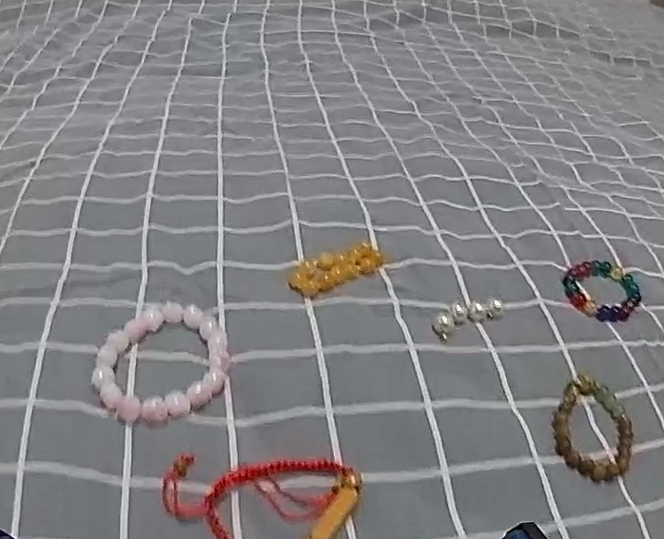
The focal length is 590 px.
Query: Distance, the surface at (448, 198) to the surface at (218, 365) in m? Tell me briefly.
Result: My estimate is 0.240 metres.
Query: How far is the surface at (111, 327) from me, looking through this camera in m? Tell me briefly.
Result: It's roughly 0.299 metres from the lens.
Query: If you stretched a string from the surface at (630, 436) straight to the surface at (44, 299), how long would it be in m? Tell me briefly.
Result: Somewhere around 0.342 metres.
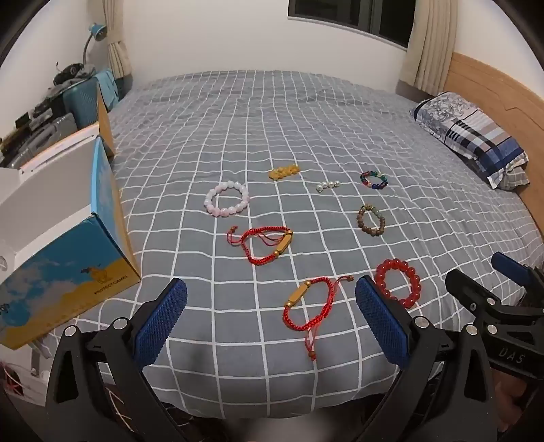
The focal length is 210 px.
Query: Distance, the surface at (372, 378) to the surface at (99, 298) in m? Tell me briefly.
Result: My estimate is 0.329 metres.
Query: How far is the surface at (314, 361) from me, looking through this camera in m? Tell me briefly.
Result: It's roughly 0.173 metres from the lens.
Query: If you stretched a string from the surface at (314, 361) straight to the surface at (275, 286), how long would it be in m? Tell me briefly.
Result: Somewhere around 0.097 metres.
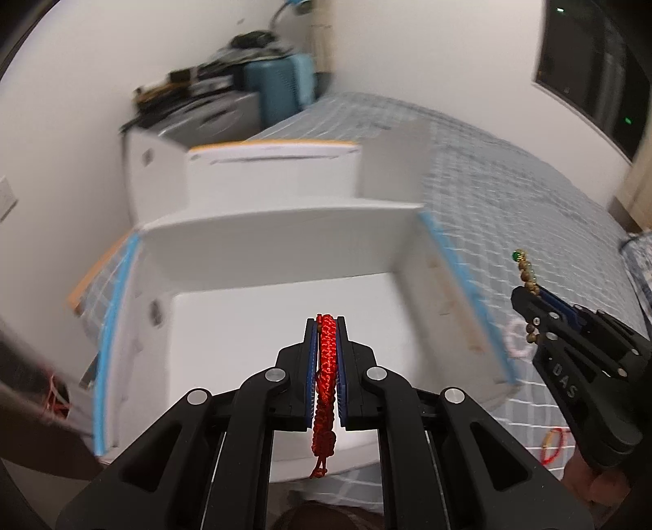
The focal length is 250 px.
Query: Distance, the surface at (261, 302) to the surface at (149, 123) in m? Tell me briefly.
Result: My estimate is 0.635 metres.
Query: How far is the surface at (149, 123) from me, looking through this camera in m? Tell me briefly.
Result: It's roughly 0.490 metres from the lens.
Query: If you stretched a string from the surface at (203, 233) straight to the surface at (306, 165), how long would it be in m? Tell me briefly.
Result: Somewhere around 0.283 metres.
